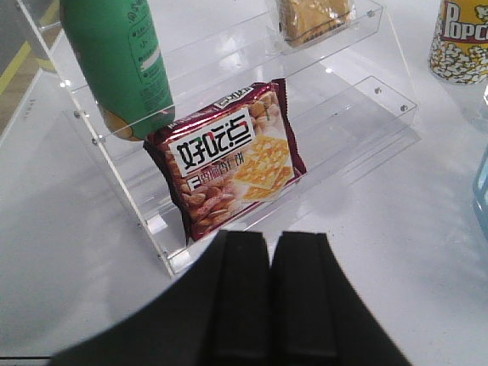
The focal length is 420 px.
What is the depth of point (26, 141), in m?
0.53
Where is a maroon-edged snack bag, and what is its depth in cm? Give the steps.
Location: (227, 157)
Edge pixels: (169, 188), (290, 128)
Apparent span = √((290 - 169)² + (188 - 128)²) = 135 px
Actual span ≈ 13.6 cm
Distance from the camera = focal length · actual span / apparent span = 420 · 13.6 / 135 = 42.3 cm
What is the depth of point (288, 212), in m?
0.45
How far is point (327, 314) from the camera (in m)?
0.08
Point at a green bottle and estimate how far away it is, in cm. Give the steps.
Location: (106, 21)
Edge pixels: (80, 66), (158, 45)
Apparent span = √((158 - 80)² + (66 - 45)²) = 81 px
Actual span ≈ 6.3 cm
Distance from the camera = focal length · actual span / apparent span = 420 · 6.3 / 81 = 32.7 cm
